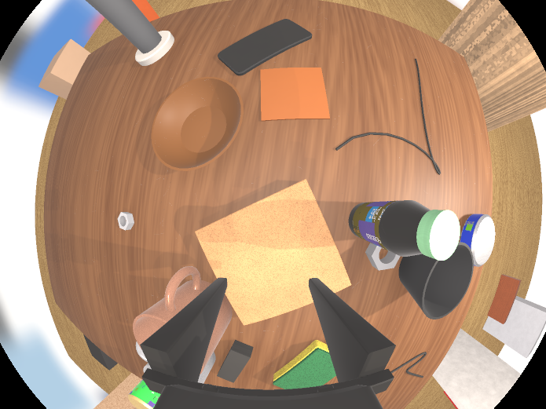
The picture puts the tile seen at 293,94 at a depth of 218 mm.
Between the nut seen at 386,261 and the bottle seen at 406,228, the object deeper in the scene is the nut.
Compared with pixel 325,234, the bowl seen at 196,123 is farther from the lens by 34 mm.
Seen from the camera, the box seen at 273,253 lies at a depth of 198 mm.
